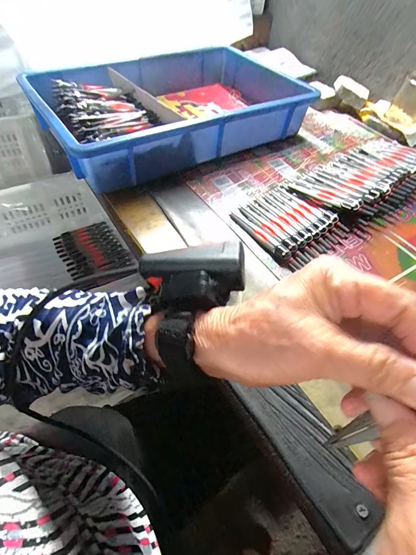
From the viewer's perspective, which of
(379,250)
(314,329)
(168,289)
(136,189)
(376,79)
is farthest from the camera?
(376,79)

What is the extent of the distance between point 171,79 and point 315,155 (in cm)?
34.8

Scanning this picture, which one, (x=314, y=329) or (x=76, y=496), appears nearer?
(x=314, y=329)

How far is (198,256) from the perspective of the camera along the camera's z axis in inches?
7.37

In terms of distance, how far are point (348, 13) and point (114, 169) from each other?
60.7 centimetres

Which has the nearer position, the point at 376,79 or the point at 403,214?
the point at 403,214

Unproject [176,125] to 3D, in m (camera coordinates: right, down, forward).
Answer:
(-0.042, -0.201, 0.386)

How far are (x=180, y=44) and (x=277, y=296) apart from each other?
815mm

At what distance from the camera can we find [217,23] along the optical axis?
749mm

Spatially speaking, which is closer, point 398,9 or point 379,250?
point 379,250

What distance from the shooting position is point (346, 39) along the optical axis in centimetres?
63.0

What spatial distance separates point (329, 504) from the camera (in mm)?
207

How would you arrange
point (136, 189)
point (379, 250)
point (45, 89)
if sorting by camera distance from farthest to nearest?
1. point (45, 89)
2. point (136, 189)
3. point (379, 250)

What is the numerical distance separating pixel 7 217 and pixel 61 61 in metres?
0.33

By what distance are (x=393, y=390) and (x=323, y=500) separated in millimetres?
132

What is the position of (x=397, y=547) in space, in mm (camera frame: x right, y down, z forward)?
(73, 103, 112)

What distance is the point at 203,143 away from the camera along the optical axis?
1.430 ft

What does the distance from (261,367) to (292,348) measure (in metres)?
0.02

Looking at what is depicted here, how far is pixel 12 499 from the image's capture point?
7.73 inches

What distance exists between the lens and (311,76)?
69.6 cm

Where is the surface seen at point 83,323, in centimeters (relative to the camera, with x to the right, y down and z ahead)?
(-8.8, 3.3, 20.5)

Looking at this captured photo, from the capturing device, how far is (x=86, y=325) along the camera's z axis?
8.04 inches

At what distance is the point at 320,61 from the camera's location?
2.295 feet
